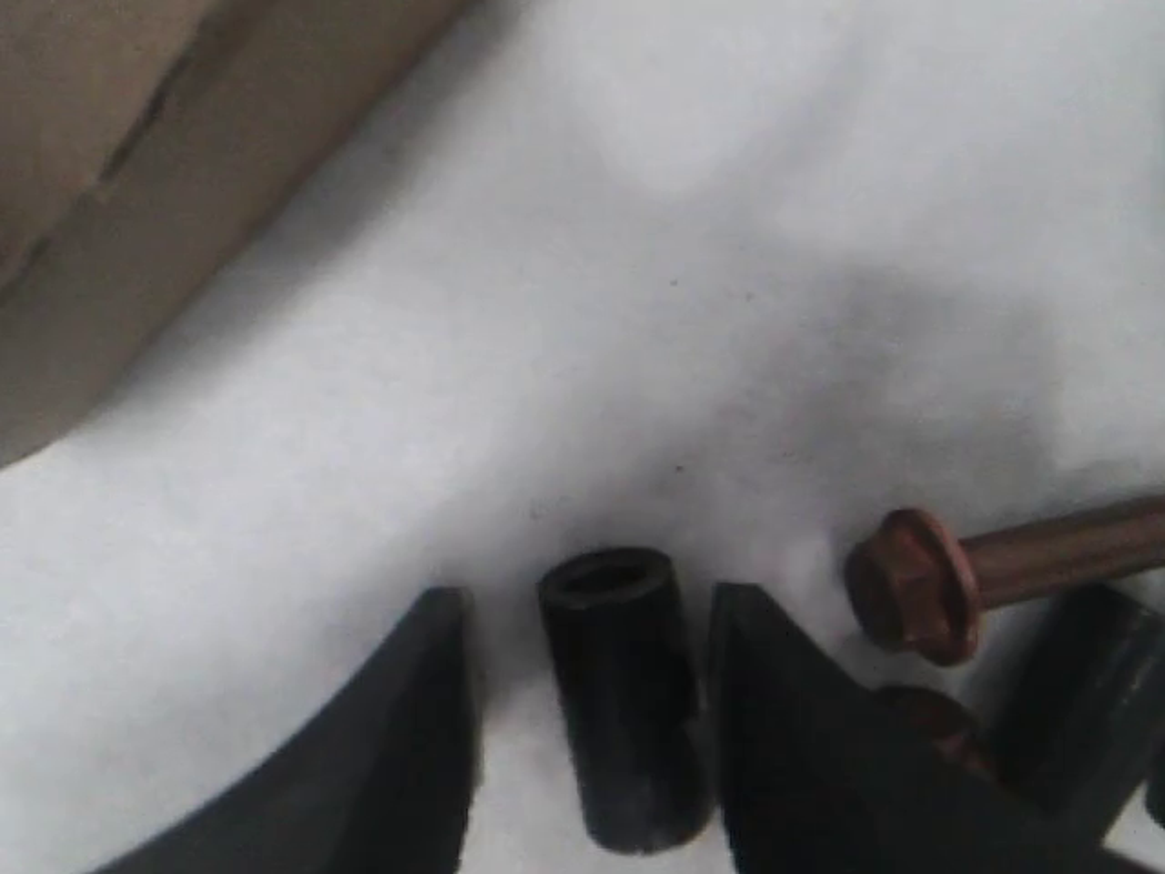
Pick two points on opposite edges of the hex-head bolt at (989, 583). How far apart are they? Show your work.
Physical size ~ 3.7 cm
Endpoints: (849, 592), (1126, 576)
Apparent size = sqrt((1126 - 849)**2 + (592 - 576)**2) = 277 px
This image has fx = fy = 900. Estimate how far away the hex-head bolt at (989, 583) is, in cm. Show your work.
Distance = focal length * physical size / apparent size = 900 * 3.7 / 277 = 12.0 cm
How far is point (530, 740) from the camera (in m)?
0.126
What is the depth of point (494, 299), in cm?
11.5
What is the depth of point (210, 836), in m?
0.065
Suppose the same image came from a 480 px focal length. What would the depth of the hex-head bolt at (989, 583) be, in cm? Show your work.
Distance = focal length * physical size / apparent size = 480 * 3.7 / 277 = 6.4 cm
